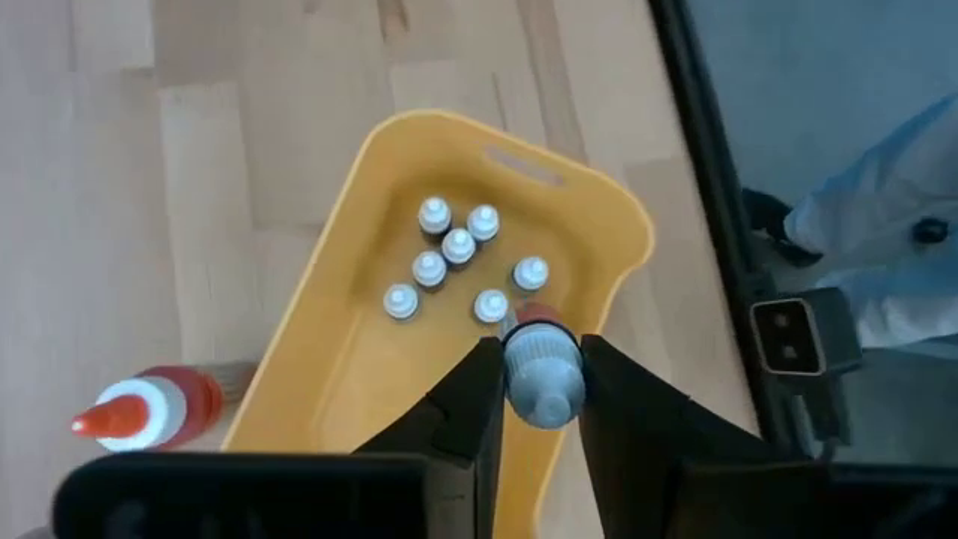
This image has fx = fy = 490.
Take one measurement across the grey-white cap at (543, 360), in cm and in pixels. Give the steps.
Actual span: about 2.4 cm
Edge pixels: (541, 320), (547, 430)
Apparent span = sqrt((547 - 541)^2 + (430 - 320)^2) = 110 px
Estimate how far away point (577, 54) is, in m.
0.34
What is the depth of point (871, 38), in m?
1.25
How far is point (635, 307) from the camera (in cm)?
31.0
